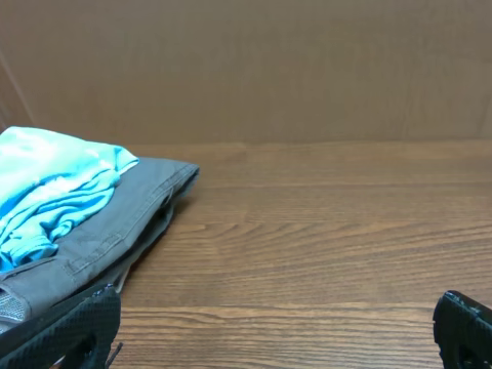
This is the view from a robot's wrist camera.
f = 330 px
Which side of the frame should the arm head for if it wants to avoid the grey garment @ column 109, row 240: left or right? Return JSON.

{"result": "right"}

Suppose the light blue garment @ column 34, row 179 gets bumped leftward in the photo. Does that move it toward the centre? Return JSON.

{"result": "no"}

